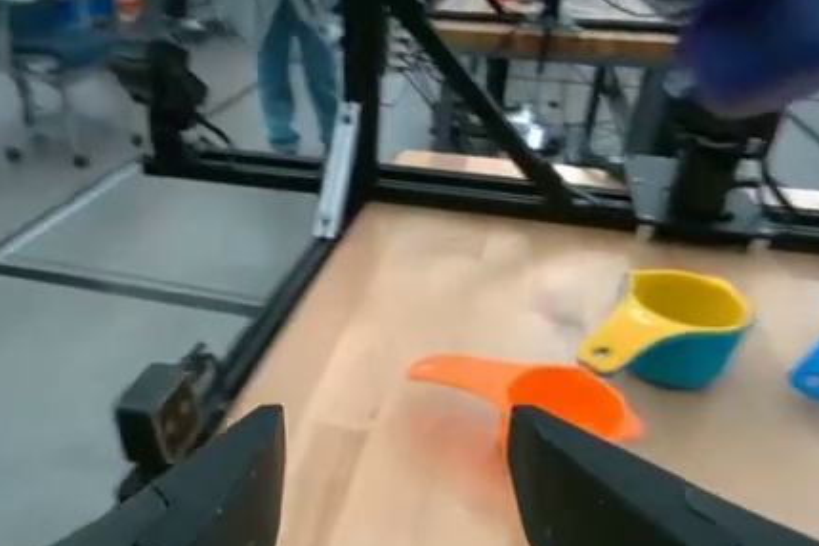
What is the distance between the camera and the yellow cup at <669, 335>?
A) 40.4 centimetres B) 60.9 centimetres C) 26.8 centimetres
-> A
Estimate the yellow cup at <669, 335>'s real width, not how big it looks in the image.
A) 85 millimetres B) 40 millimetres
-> A
